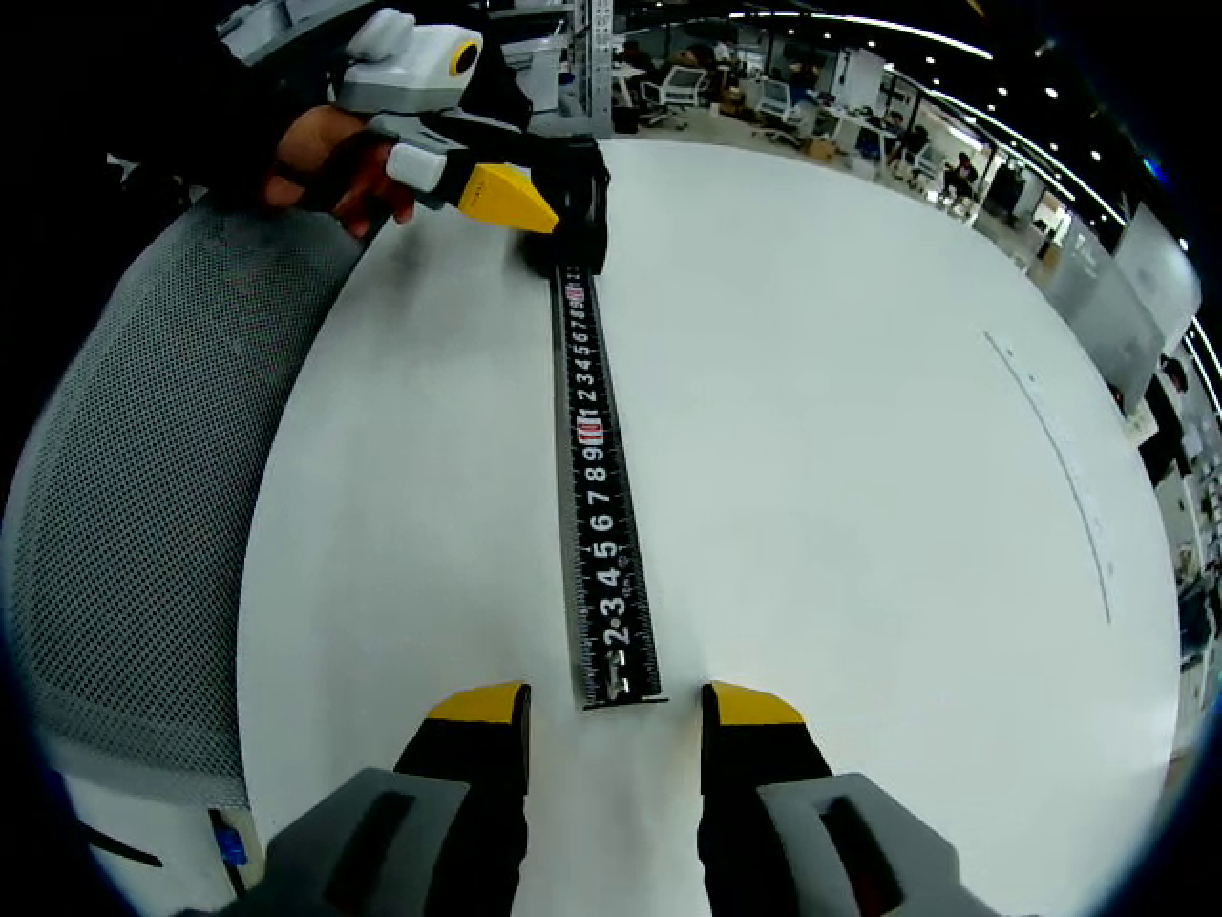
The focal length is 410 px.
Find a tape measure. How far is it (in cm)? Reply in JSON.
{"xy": [608, 600], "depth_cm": 13.2}
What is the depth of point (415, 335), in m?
0.206
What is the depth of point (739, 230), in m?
0.270
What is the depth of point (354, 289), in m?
0.235
